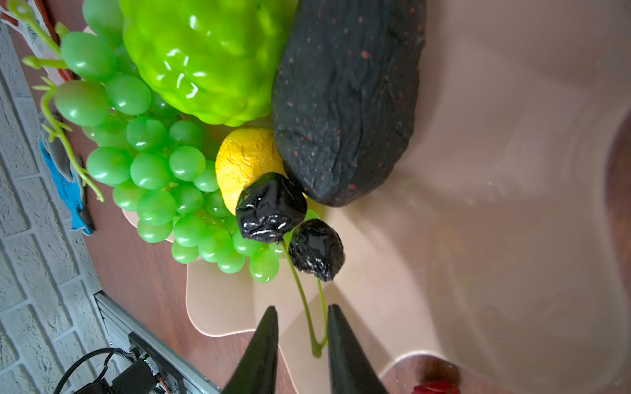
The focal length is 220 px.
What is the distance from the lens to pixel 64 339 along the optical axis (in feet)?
1.925

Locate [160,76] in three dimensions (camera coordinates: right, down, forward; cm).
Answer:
(-5.6, -4.3, 8.7)

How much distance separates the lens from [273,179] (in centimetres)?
9.6

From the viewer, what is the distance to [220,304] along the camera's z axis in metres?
0.158

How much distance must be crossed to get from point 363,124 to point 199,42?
0.210 feet

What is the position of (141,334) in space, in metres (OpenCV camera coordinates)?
(-0.357, 0.295, 0.487)

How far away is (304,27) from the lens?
0.229ft

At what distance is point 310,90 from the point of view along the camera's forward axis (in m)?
0.072

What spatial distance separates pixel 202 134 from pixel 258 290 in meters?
0.105

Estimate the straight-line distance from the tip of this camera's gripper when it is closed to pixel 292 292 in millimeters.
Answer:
54

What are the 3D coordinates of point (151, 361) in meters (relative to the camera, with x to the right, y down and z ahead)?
(-0.309, 0.323, 0.448)

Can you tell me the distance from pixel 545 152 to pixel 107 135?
7.34 inches

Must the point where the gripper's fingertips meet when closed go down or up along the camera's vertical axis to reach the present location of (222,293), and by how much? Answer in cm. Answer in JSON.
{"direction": "down", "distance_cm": 1.9}

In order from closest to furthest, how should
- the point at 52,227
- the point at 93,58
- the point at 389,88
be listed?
the point at 389,88 → the point at 93,58 → the point at 52,227

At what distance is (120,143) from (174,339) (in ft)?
1.332

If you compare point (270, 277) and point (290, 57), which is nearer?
point (290, 57)

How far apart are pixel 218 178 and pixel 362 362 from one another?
0.101 meters

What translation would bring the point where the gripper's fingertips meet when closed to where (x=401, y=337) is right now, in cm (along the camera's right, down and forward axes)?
(4.4, 0.9, 0.2)

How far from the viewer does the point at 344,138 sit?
7.3 centimetres

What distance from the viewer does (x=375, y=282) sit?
11.1 cm

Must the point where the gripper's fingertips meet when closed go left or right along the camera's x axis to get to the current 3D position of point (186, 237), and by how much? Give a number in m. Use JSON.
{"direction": "left", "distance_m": 0.069}

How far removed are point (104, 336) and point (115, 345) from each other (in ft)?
0.200

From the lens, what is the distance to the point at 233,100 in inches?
3.77

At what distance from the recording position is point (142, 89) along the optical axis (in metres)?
0.112

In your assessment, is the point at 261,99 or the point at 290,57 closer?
the point at 290,57

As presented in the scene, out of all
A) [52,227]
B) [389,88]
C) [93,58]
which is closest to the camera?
[389,88]

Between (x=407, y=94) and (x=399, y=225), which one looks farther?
(x=399, y=225)
